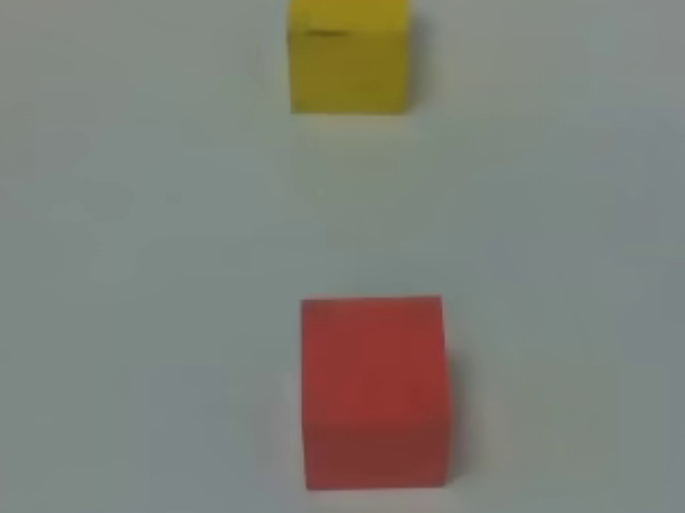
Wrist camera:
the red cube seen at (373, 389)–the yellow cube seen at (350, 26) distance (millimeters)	140
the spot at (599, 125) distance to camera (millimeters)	481
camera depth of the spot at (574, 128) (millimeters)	480
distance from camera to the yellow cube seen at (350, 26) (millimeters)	453
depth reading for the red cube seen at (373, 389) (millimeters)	366
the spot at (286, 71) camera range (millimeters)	498
